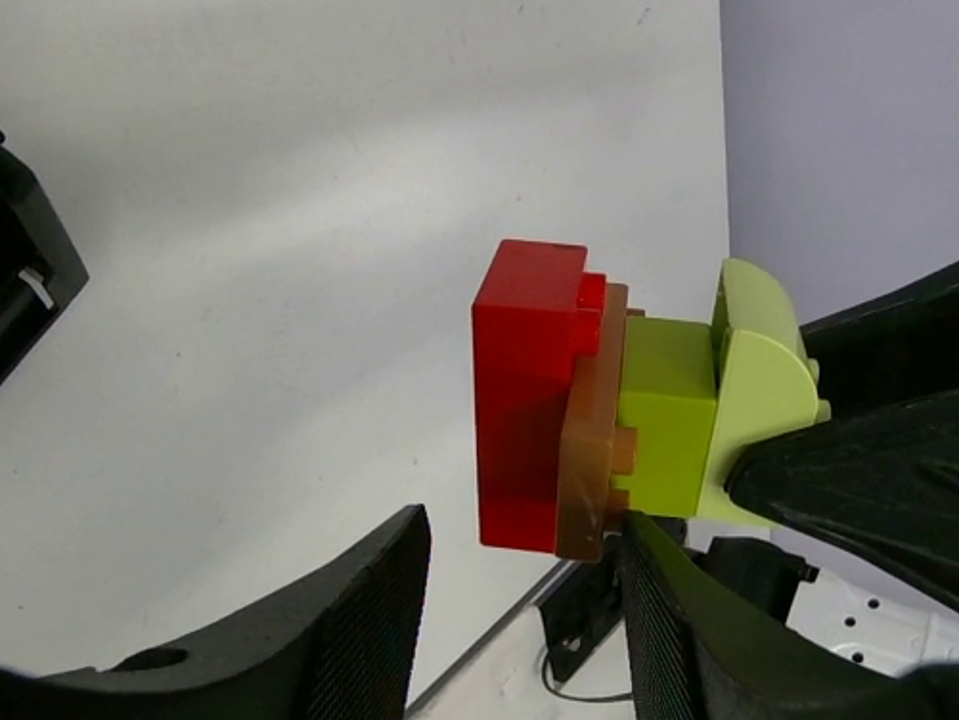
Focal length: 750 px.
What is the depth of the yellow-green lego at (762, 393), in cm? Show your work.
Real size ≈ 1.8 cm
Edge pixels: (718, 390), (817, 397)
Size in pixels = √((817 - 718)² + (397 - 390)²) = 99 px
Depth = focal length × real size / size in pixels = 750 × 1.8 / 99 = 13.6 cm
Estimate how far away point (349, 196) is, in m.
0.336
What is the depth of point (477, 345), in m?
0.140
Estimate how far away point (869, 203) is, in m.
0.626
